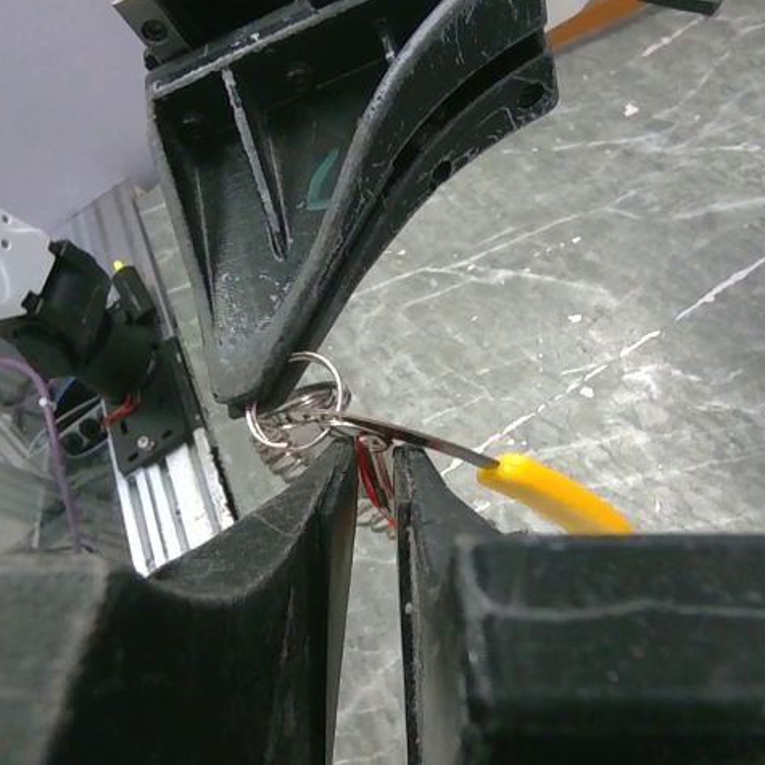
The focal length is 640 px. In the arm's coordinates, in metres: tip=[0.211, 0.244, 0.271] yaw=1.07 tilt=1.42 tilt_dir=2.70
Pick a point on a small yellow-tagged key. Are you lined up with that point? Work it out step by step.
Small yellow-tagged key: pixel (522, 479)
Where the gripper would land if lowered straight down: (387, 445)
Offset right in the image ≈ 0.030 m
Offset up in the image ≈ -0.010 m
Image right, in the arm's axes = (cos(yaw), sin(yaw)) = (cos(1.07), sin(1.07)) = (0.480, 0.877)
Image up, in the arm's axes = (-sin(yaw), cos(yaw)) = (-0.877, 0.480)
Move = offset right × image right + offset up × image up = 0.030 × (0.480, 0.877) + (-0.010) × (-0.877, 0.480) = (0.023, 0.022) m
Target = tip + move = (0.211, 0.244) + (0.023, 0.022) = (0.234, 0.266) m
Length of the move = √(0.023² + 0.022²) = 0.032 m
Lined up (within 0.02 m)? 0.032 ≥ 0.02, so no
